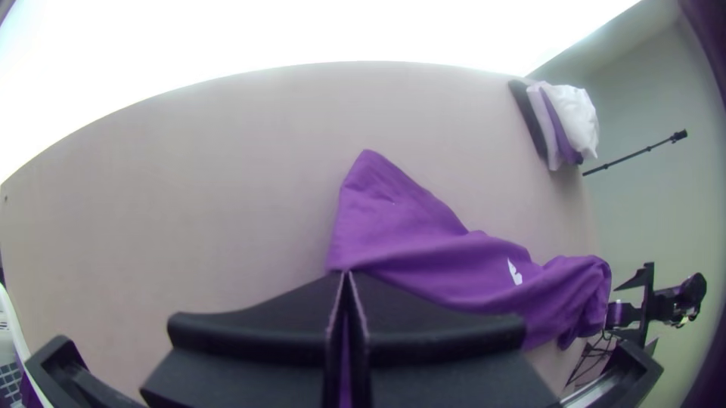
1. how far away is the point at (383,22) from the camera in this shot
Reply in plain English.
Its depth is about 35.2cm.
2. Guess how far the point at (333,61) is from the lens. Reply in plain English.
I'd estimate 27.6cm.
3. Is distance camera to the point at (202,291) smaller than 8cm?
No.
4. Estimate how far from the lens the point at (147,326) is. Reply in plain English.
Close to 15.0cm.
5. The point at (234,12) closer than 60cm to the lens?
Yes.
